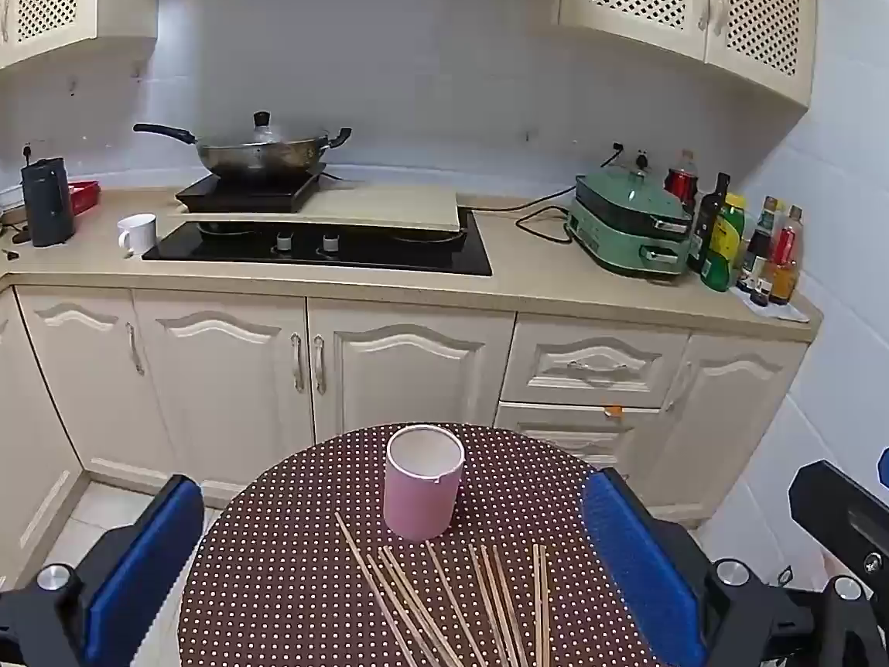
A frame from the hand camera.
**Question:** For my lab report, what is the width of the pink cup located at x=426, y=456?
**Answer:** About 7.5 cm across.

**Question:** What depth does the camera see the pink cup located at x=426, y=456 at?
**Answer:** Roughly 51.8 cm from the viewpoint.

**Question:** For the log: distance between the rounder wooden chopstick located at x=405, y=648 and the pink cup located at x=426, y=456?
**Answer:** About 21.2 cm apart.

